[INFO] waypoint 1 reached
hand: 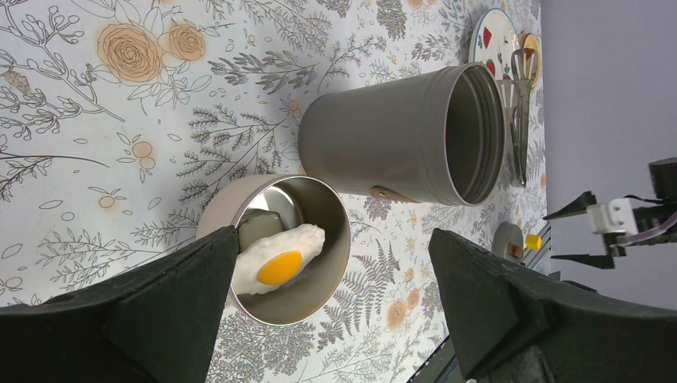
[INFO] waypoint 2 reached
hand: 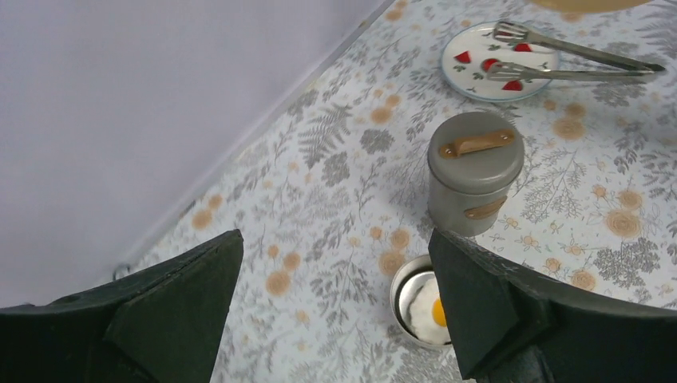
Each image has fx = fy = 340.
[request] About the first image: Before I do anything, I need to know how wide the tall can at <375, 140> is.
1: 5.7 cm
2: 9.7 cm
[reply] 2
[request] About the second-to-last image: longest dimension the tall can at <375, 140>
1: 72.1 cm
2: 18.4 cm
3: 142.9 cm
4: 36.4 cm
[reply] 2
